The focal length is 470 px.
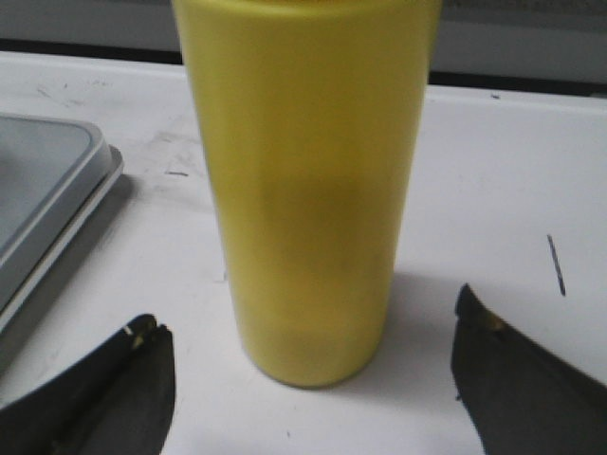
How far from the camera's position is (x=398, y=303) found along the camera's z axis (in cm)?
21.6

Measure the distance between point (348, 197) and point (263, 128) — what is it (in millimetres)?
31

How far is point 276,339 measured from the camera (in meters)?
0.170

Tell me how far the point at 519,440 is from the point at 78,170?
216 mm

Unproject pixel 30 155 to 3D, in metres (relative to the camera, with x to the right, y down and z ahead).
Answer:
(-0.135, -0.030, 0.236)

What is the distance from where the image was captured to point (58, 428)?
0.068 meters

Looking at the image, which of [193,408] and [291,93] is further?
[193,408]

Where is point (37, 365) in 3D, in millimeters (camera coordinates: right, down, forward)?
(-108, 61, 194)

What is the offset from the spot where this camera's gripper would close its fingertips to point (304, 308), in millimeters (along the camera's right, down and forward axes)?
(-2, -1, 38)

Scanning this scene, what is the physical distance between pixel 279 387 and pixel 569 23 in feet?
0.990

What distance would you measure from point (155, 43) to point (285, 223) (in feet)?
1.038

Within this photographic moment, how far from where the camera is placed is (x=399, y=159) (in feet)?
0.417

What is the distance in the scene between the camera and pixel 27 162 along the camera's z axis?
0.761 feet

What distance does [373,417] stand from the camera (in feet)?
0.584

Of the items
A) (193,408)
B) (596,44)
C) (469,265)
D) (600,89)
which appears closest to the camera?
(193,408)

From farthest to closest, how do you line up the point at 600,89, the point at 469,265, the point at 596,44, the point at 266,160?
the point at 600,89 → the point at 596,44 → the point at 469,265 → the point at 266,160

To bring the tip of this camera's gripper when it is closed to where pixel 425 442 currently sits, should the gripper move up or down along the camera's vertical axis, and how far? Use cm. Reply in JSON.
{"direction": "down", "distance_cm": 5.0}

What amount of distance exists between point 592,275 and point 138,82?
0.329 meters

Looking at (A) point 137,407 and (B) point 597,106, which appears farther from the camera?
(B) point 597,106

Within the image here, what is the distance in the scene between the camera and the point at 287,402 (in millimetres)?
182

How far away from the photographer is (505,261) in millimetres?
234

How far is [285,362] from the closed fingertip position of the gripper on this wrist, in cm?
6.7

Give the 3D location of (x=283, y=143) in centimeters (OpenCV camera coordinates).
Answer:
(-0.4, -1.7, 11.0)

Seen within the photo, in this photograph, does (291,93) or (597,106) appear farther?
(597,106)

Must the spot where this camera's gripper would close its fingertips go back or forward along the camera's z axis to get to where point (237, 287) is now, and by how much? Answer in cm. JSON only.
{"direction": "forward", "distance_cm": 4.8}

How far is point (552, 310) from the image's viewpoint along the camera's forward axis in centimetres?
21.3
